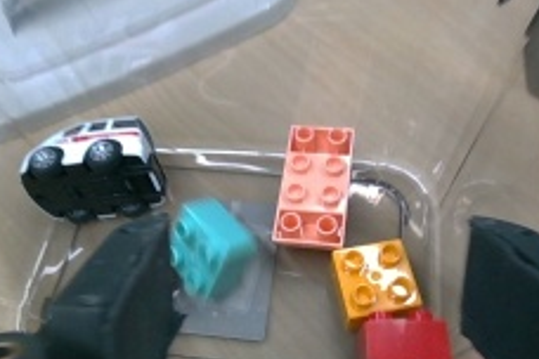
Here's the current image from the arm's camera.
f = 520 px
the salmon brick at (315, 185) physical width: 3.1 cm
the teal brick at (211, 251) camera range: 23.1 cm
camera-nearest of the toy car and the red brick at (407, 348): the red brick
